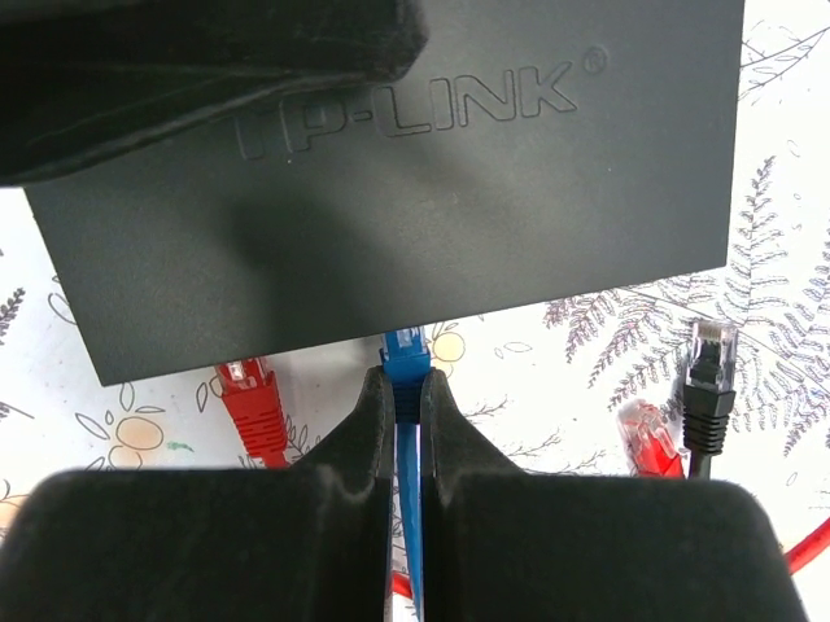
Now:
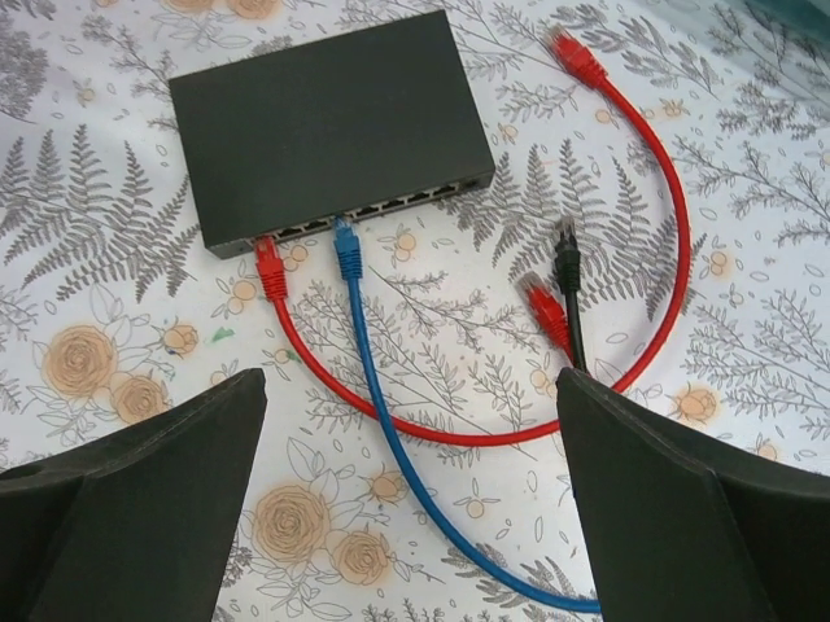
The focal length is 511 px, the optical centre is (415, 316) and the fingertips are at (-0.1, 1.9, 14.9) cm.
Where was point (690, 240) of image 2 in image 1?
out of view
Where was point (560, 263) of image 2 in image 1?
[695, 400]
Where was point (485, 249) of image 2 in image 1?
[582, 359]
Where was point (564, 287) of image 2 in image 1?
[695, 441]
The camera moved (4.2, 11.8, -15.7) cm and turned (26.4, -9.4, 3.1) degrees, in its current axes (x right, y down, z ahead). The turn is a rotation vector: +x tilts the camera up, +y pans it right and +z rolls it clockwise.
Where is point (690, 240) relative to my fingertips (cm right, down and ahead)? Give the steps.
Match in image 1: out of view, so can't triangulate
Depth by eye: about 27.1 cm
Right of the camera = (x - centre x) * depth / focal length = (690 - 415) * 27.1 / 511 = 14.6 cm
Down from the camera = (y - centre y) * depth / focal length = (240 - 316) * 27.1 / 511 = -4.0 cm
Offset = (right, down, depth) - fingertips = (14.6, -4.0, 27.1) - (-0.1, 1.9, 14.9) = (14.7, -5.9, 12.2) cm
Would closing now pinch that exact spot? no
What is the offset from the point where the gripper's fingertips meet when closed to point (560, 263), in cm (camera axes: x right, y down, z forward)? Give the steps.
Match in image 1: (695, 400)
Lens distortion: small
Without the rotation = (695, 400) rotated by (-26.4, 9.4, -3.1) degrees = (914, 692)
Parallax in y = 692 - 263 = 429 px
Pixels from centre = 692 - 316 = 376 px
Depth = (focal length * move down - pixels from centre * move ahead) / parallax = (511 * 11.8 - 376 * (-15.7)) / 429 = (6029.8 - (-5903.2)) / 429 = 11933 / 429 = 27.8 cm
Right of the camera = (x - centre x) * depth / focal length = (560 - 415) * 27.8 / 511 = 7.9 cm
Down from the camera = (y - centre y) * depth / focal length = (263 - 316) * 27.8 / 511 = -2.9 cm
Offset = (right, down, depth) - fingertips = (7.9, -2.9, 27.8) - (-0.1, 1.9, 14.9) = (8.0, -4.8, 12.9) cm
Would closing now pinch that exact spot? no
